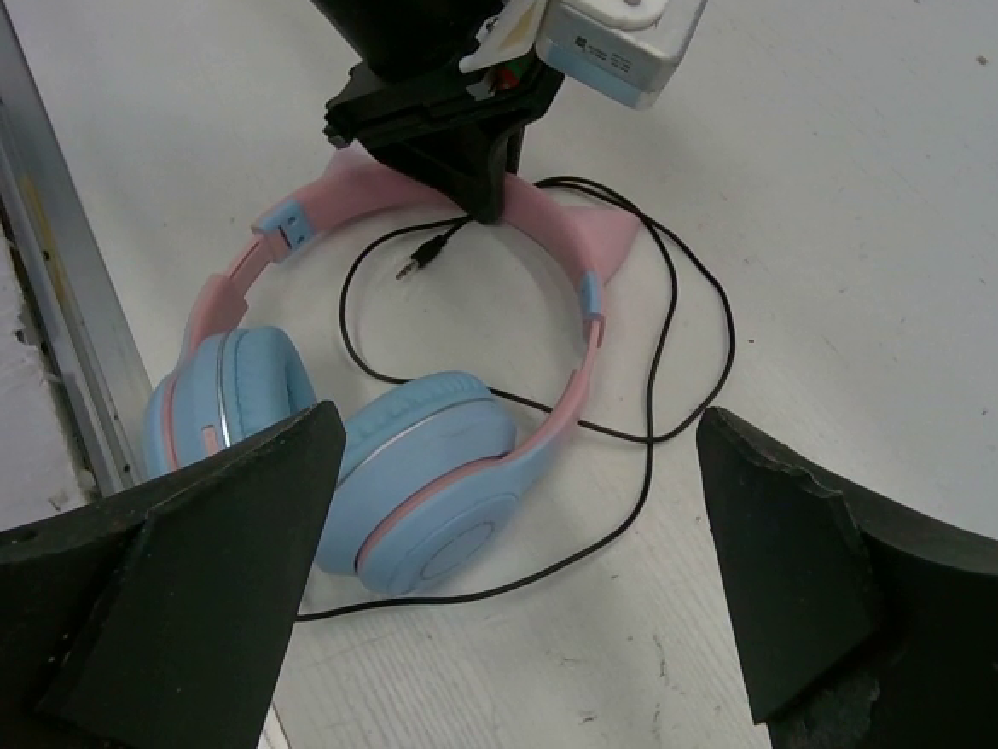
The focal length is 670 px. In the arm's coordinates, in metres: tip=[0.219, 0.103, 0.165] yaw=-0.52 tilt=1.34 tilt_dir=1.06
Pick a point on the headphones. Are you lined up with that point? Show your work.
Headphones: pixel (427, 493)
Going straight down, the gripper lands at: (540, 541)
Error right in the image ≈ -0.036 m
Error up in the image ≈ 0.003 m
Image right, in the arm's axes = (cos(yaw), sin(yaw)) = (cos(-0.52), sin(-0.52)) = (0.868, -0.497)
Image up, in the arm's axes = (-sin(yaw), cos(yaw)) = (0.497, 0.868)
Move = error right × image right + error up × image up = -0.036 × (0.868, -0.497) + 0.003 × (0.497, 0.868) = (-0.030, 0.020) m
Goal = tip + move = (0.219, 0.103) + (-0.030, 0.020) = (0.189, 0.123) m
Distance to move = √((-0.030)² + 0.020²) = 0.036 m
Lined up (within 0.02 m)? 0.036 ≥ 0.02, so no
